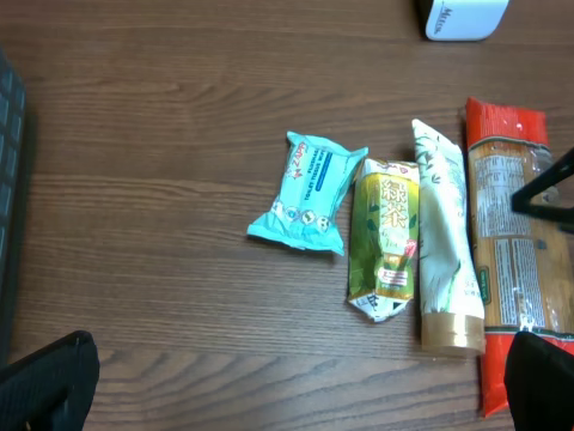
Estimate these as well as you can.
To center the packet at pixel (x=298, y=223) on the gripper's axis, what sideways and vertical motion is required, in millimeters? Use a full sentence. The in-plane displacement from the gripper axis to the packet at pixel (x=298, y=223) amounts to 2 millimeters to the right and 84 millimeters down.
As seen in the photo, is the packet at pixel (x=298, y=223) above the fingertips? Yes.
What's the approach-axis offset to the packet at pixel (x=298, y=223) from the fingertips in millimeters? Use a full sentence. In the gripper's forward direction, the gap from the tips to the packet at pixel (x=298, y=223) measures 235 millimeters.
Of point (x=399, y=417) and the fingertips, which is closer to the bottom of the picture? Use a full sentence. Point (x=399, y=417) is closer to the bottom edge than the fingertips.
